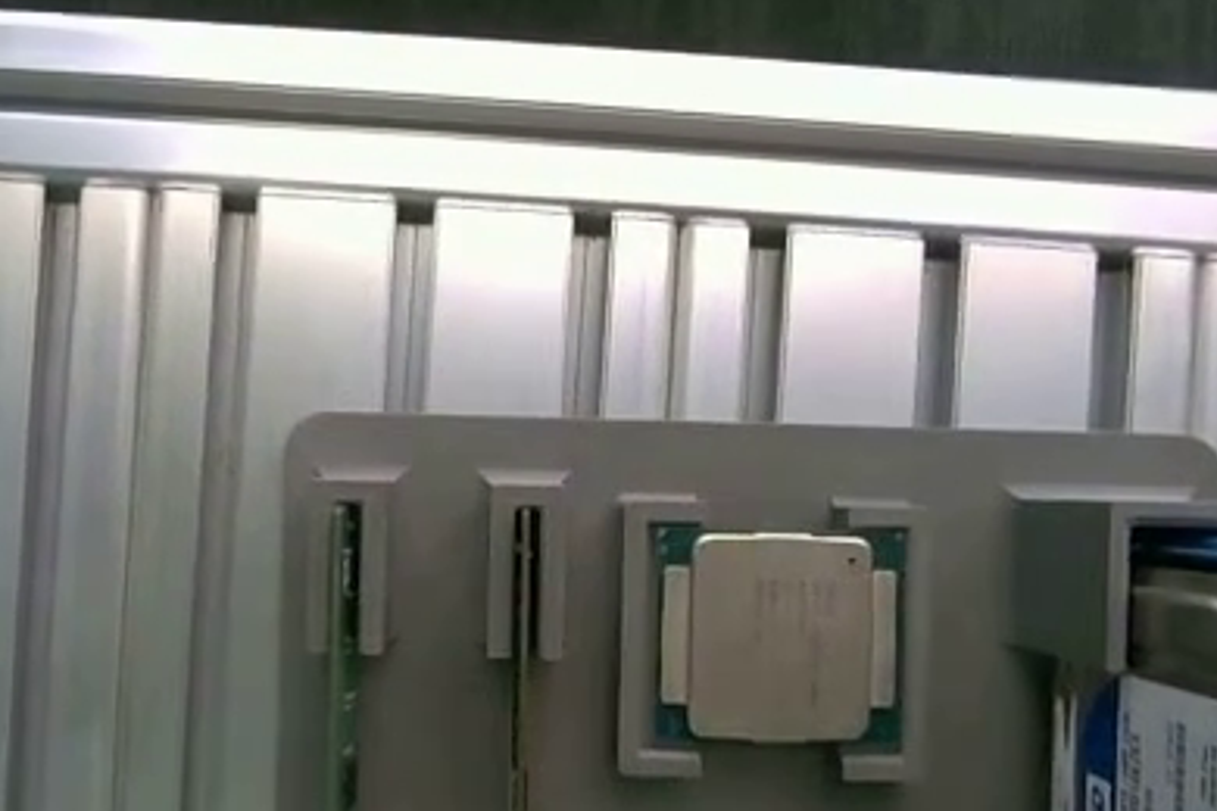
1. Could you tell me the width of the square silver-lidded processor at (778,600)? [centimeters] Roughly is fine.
4 cm.
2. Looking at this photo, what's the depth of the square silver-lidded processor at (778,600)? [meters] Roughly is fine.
0.26 m.
